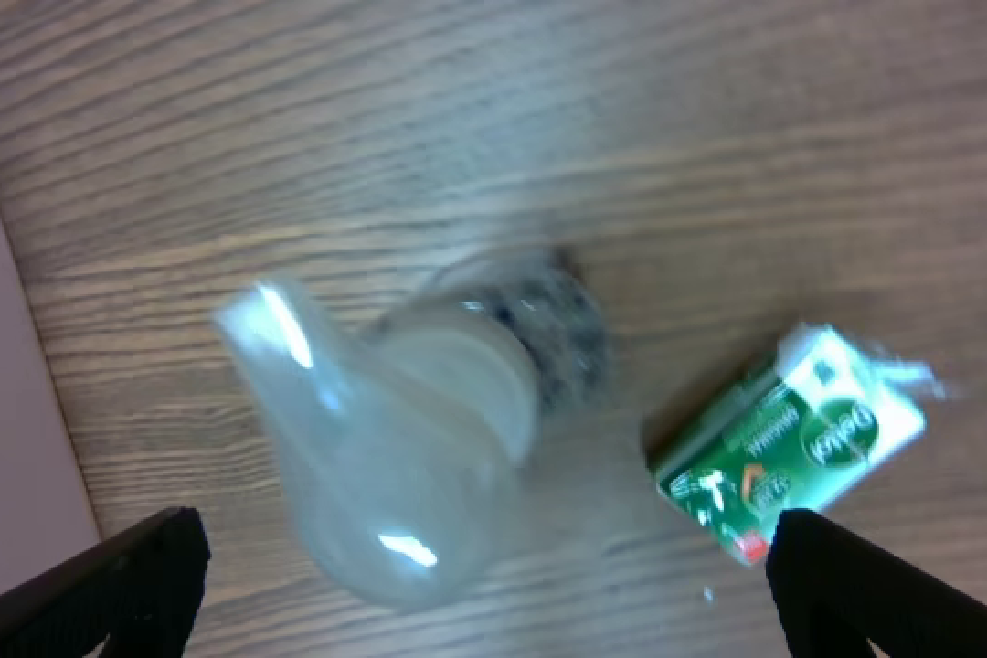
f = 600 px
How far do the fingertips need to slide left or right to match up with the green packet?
124 millimeters to the right

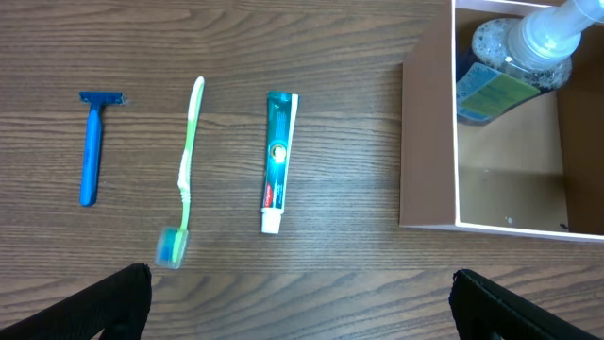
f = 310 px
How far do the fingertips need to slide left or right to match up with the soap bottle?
165 millimeters to the right

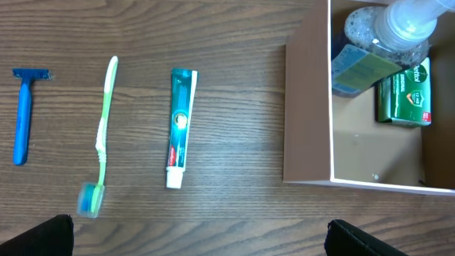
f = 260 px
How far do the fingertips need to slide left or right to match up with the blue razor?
199 millimeters to the left

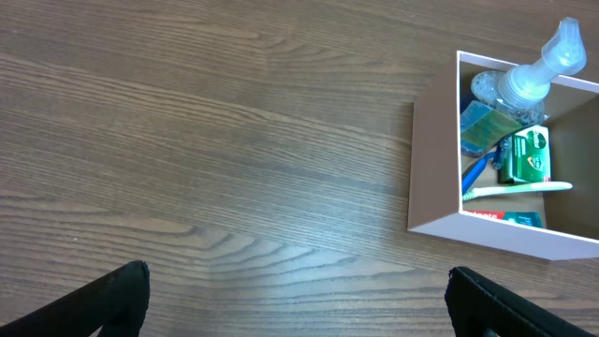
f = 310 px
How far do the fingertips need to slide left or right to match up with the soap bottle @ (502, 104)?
207 millimeters to the right

